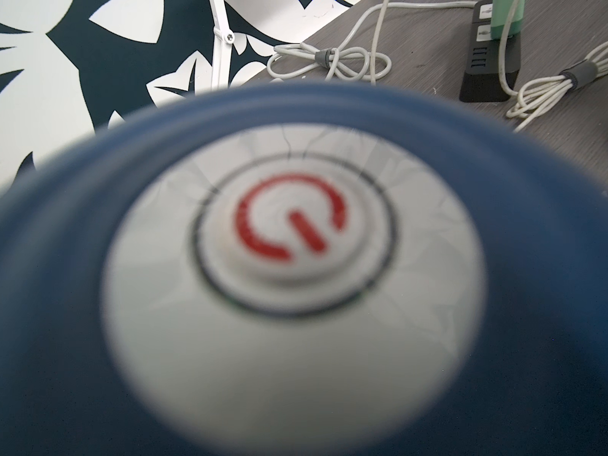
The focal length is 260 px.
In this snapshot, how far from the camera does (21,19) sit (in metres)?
0.314

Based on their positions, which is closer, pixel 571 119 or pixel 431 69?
pixel 571 119

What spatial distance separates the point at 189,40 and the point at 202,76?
0.053 metres

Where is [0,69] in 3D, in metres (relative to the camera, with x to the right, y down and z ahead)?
(-0.400, -0.195, 0.326)

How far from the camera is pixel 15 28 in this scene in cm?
31.6

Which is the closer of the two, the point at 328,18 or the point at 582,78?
the point at 582,78

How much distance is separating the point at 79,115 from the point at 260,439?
51.3 cm

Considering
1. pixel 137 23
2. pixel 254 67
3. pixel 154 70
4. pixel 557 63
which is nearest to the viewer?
pixel 557 63

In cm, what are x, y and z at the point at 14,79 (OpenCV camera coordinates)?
(-39.4, -19.0, 33.7)

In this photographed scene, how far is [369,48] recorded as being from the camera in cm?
40.6

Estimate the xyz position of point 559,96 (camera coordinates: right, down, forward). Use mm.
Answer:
(251, -121, 248)

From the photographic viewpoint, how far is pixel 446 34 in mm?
367

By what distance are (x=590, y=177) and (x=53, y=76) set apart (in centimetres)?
63.1

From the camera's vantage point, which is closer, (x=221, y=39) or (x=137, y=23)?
(x=221, y=39)

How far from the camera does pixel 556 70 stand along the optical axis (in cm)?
27.3

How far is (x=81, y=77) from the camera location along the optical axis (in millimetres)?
374

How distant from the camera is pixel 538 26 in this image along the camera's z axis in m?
0.319

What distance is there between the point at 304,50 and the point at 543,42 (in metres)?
0.323

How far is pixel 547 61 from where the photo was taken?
11.19 inches

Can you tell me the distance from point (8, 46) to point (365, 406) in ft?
1.774

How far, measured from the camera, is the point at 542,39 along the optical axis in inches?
11.99

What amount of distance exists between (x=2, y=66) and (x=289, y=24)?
451 millimetres

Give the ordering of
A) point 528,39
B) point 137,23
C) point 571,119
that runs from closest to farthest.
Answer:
point 571,119, point 528,39, point 137,23
